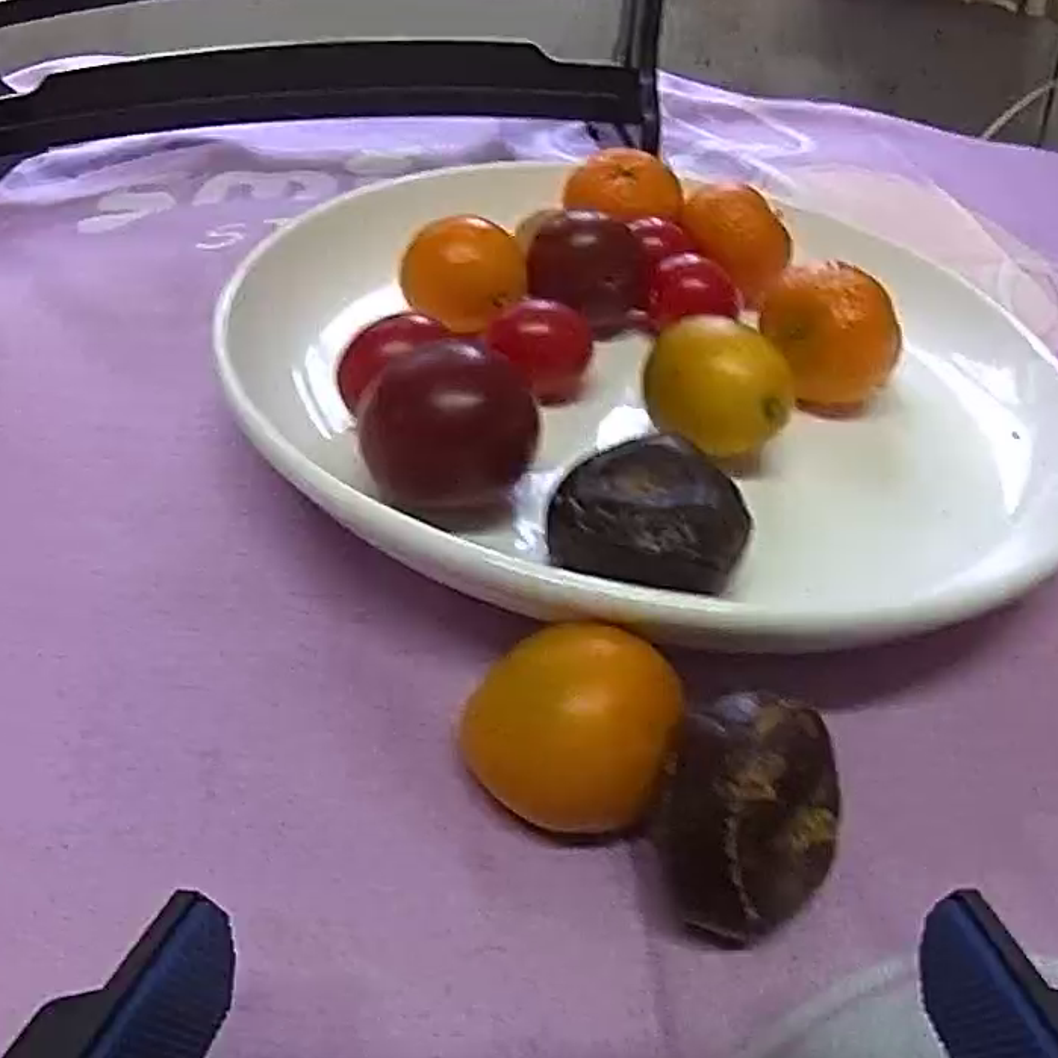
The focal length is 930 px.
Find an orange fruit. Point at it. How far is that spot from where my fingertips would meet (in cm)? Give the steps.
Where the fingertips would meet: pixel (573, 897), depth ~ 13.1 cm
Orange fruit: pixel (574, 727), depth ~ 15.3 cm
Forward = object depth - fingertip depth = 15.3 - 13.1 = 2.2 cm
Right of the fingertips ~ 0.0 cm
Down from the fingertips ~ -2.3 cm
Total distance = sqrt(forward**2 + right**2 + down**2) = sqrt(2.2**2 + 0.0**2 + (-2.3)**2) = 3.2 cm
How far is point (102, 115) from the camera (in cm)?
35.5
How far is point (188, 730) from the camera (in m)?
0.176
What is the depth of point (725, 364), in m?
0.219
